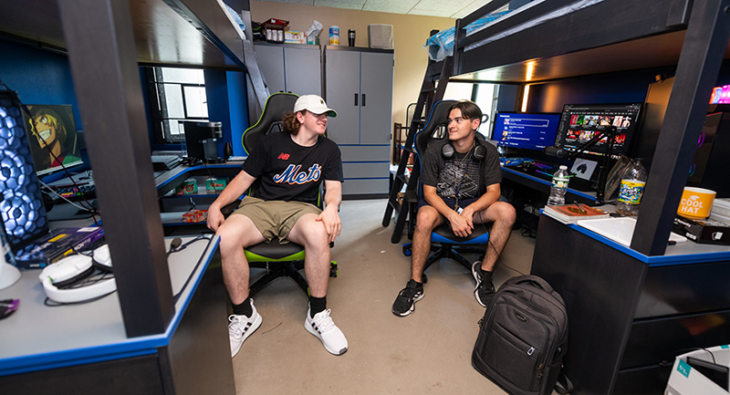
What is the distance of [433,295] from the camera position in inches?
81.7

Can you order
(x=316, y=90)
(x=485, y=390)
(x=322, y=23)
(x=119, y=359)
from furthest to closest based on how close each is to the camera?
(x=322, y=23) → (x=316, y=90) → (x=485, y=390) → (x=119, y=359)

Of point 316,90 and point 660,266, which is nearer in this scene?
point 660,266

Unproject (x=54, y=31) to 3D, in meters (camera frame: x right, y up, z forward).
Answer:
(-1.51, 0.81, 1.51)

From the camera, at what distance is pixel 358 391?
1356 mm

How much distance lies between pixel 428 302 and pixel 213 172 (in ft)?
7.39

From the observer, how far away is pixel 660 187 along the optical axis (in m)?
1.02

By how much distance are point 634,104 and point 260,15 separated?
15.7ft

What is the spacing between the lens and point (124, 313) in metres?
0.62

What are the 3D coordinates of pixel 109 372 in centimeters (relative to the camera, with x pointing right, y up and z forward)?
(-53, -37, 65)

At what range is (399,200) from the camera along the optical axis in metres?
3.04

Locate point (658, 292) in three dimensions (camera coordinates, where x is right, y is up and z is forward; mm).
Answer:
(1029, -333, 1089)

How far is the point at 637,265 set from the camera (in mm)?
1066

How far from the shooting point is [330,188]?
1.98 m

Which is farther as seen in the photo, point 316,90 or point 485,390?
point 316,90

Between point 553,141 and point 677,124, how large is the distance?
73.2 inches

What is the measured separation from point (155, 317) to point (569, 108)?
2.95 m

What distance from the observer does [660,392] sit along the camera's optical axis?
1.26 meters

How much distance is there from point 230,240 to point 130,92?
3.64ft

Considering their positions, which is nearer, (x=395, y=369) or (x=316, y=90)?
(x=395, y=369)

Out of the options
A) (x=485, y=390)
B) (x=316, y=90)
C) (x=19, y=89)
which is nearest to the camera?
(x=485, y=390)

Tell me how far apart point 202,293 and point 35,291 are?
0.38 m

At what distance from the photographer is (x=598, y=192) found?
1874mm
